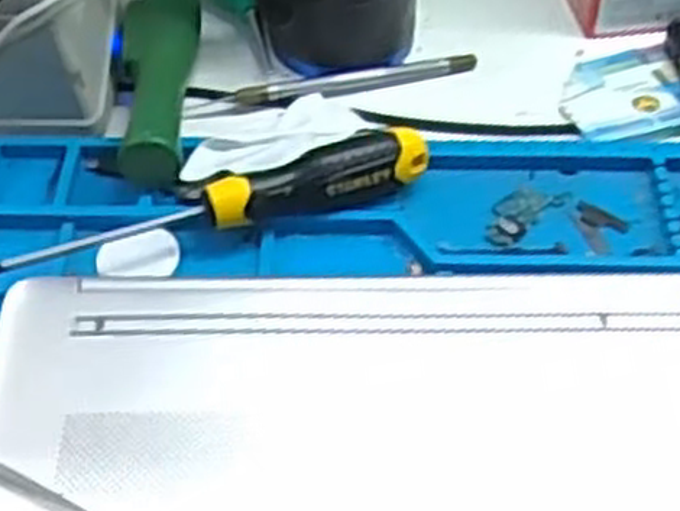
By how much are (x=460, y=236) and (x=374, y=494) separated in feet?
0.461

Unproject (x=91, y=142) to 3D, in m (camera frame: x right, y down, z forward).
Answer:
(-0.124, -0.056, 0.536)

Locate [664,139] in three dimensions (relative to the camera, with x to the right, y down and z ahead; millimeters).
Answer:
(161, -57, 541)

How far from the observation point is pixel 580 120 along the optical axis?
1.806 ft

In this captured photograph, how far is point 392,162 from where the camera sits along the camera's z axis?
0.496 metres

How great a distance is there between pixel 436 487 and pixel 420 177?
166 millimetres

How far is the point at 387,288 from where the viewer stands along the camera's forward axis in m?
0.470

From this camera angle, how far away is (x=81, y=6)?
0.522 meters

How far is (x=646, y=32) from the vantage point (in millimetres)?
597

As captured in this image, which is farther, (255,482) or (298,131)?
(298,131)

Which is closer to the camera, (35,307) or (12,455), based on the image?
(12,455)

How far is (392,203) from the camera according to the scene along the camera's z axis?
51.2 cm

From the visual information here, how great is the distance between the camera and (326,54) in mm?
567

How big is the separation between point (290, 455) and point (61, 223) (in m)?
0.170

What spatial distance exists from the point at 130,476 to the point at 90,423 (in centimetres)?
2.8

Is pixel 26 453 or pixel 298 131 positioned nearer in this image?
pixel 26 453

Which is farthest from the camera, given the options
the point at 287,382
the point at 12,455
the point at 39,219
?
the point at 39,219

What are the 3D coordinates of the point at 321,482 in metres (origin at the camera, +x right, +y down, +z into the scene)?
(-0.007, 0.085, 0.411)

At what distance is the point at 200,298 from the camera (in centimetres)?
45.7

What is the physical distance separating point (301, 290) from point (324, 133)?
0.330 feet

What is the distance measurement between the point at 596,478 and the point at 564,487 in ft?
0.038

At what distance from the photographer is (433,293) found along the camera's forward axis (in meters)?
0.467

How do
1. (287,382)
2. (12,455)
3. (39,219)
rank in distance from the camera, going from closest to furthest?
(12,455)
(287,382)
(39,219)
